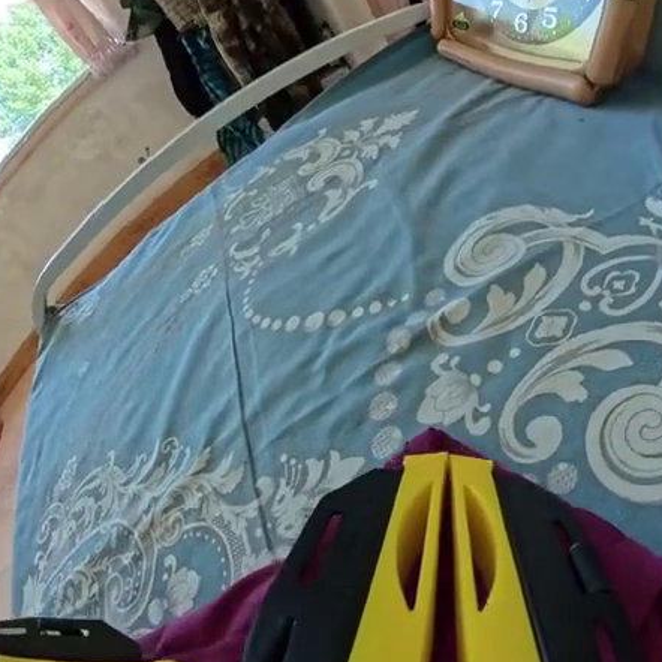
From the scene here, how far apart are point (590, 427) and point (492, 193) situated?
24.0 centimetres

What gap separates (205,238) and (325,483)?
457mm

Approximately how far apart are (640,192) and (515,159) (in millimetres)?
126

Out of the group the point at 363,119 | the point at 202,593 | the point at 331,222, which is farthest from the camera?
the point at 363,119

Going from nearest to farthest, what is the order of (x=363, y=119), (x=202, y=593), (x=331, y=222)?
(x=202, y=593), (x=331, y=222), (x=363, y=119)

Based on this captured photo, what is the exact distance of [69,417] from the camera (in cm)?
55.4

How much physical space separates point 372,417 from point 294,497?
7.7 cm

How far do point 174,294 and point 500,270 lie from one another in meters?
0.42

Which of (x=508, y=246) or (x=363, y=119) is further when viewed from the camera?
(x=363, y=119)

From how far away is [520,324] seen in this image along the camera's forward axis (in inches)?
10.30

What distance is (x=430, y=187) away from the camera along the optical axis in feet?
1.34

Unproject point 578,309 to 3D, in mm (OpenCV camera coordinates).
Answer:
(157, -23, 246)

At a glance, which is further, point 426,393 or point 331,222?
point 331,222

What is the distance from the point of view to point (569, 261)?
27.3cm

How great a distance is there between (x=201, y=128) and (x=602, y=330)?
723 millimetres

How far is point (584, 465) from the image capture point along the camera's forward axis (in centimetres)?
18.5

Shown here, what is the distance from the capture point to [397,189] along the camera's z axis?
43.6cm

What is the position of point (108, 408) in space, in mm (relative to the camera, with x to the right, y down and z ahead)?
(-277, 75, 493)

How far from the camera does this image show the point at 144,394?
0.46 m

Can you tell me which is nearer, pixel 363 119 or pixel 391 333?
pixel 391 333

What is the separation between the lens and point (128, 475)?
394mm

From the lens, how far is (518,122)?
0.42 metres

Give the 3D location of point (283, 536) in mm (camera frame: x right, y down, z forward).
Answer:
(-36, 132, 257)
